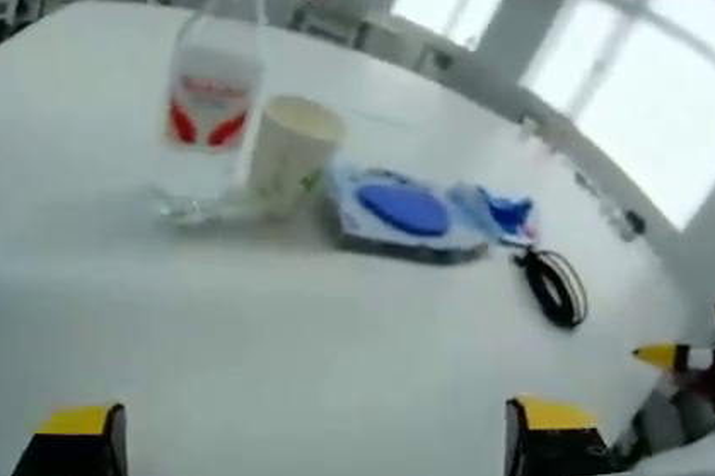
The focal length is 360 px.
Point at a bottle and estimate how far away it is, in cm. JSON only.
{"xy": [219, 63], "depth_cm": 17.1}
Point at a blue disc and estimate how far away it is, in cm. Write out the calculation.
Position in the image: (408, 208)
Edges: (364, 186), (447, 227)
Apparent size = √((447 − 364)² + (227 − 186)²) = 93 px
True size ≈ 9.4 cm
Depth = focal length × true size / apparent size = 360 × 9.4 / 93 = 36.4 cm
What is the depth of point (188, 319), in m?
0.196
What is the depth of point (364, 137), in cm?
47.8
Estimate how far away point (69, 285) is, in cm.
17.8
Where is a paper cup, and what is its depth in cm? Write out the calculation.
Position in the image: (282, 140)
Edges: (256, 137), (321, 175)
Apparent size = √((321 − 256)² + (175 − 137)²) = 75 px
True size ≈ 5.3 cm
Depth = focal length × true size / apparent size = 360 × 5.3 / 75 = 25.4 cm
